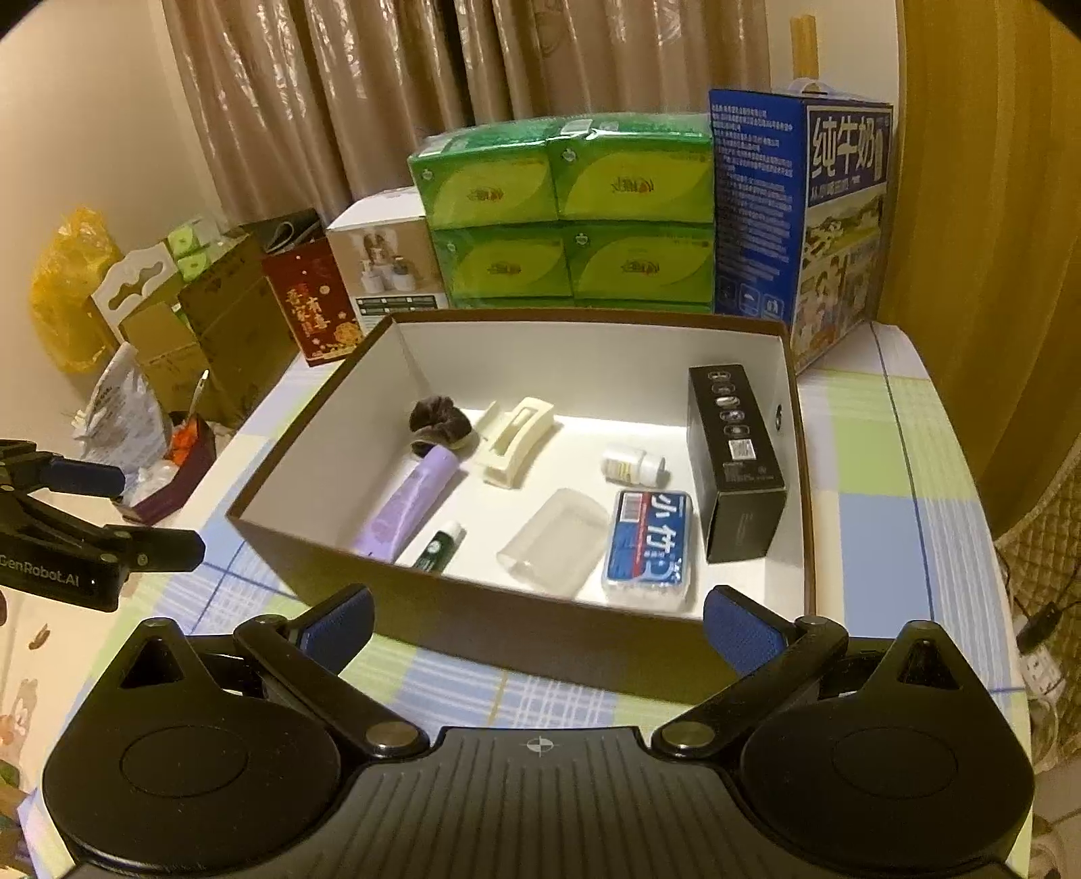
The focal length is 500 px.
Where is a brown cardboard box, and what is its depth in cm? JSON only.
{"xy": [230, 330], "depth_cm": 103.4}
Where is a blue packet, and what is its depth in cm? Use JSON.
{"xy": [647, 562], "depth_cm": 30.3}
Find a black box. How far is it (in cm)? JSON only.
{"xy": [734, 462], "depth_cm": 28.8}
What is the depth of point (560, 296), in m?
0.449
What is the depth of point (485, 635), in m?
0.263
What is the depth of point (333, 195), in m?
1.322
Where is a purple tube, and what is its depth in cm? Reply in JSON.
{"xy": [396, 523], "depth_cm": 38.1}
